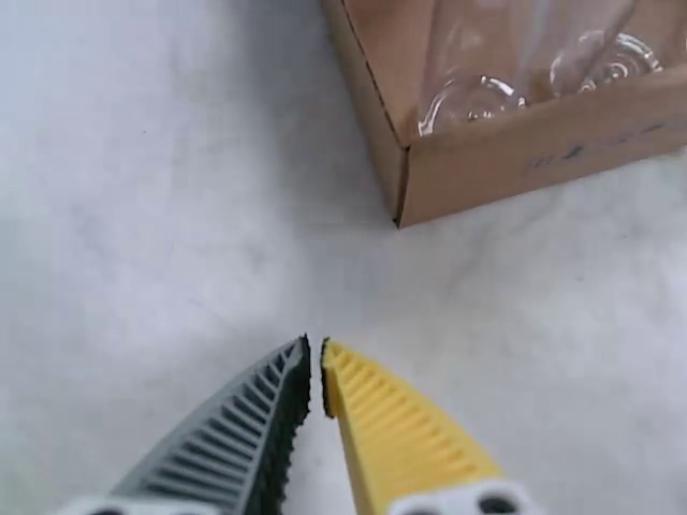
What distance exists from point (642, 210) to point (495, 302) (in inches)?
2.52

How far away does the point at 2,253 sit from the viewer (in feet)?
0.605

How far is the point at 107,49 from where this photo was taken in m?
0.200

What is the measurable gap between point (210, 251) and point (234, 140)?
45mm

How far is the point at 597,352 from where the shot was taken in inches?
6.36

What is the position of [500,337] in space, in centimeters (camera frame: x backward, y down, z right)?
(-16.4, 2.6, 5.3)

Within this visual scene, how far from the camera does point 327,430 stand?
0.515 feet

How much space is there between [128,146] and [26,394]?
98mm

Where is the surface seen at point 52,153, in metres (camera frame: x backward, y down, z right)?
(-0.193, -0.042, -0.116)

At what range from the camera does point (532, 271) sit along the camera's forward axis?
0.551ft

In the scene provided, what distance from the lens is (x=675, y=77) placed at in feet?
0.432

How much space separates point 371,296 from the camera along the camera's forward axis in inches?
6.74

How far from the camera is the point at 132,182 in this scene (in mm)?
188

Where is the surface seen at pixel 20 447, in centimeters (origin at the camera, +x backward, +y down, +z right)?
(-16.7, 6.5, -11.2)

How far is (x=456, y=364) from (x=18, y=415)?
153 millimetres

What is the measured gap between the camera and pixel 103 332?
0.175 meters

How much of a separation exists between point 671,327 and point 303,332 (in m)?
0.124

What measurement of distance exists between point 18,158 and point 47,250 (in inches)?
1.66
